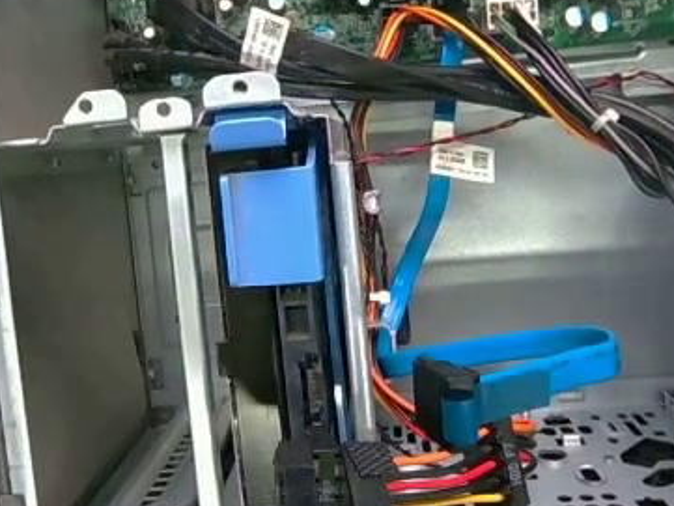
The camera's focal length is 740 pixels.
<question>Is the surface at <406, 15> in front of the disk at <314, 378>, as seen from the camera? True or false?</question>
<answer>false</answer>
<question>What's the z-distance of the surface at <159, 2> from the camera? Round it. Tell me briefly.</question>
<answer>Somewhere near 0.26 m.</answer>
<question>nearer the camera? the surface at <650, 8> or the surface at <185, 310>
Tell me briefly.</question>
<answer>The surface at <185, 310>, I think.</answer>
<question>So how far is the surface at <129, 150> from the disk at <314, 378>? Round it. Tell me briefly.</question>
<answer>Straight line: 0.18 m.</answer>
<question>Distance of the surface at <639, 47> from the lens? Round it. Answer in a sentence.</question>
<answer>That's 0.30 m.</answer>
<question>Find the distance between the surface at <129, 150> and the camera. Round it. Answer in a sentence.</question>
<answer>The camera is 0.32 m from the surface at <129, 150>.</answer>
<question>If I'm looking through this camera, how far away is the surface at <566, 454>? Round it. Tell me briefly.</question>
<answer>0.29 m.</answer>
